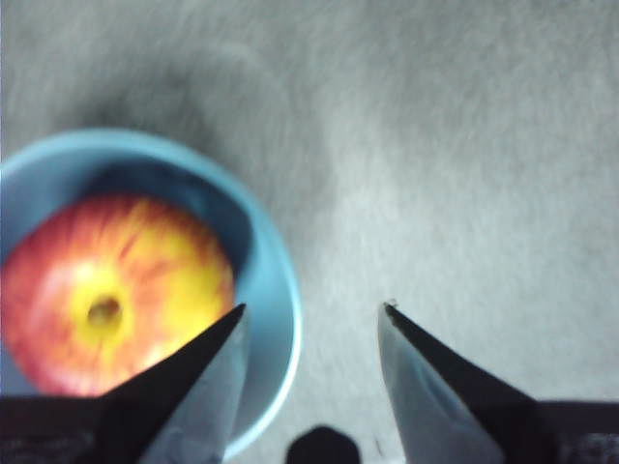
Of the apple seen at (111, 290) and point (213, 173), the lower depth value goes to the apple seen at (111, 290).
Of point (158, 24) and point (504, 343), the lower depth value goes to point (158, 24).
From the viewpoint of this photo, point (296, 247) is 20 centimetres away.
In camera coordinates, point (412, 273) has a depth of 20 centimetres.
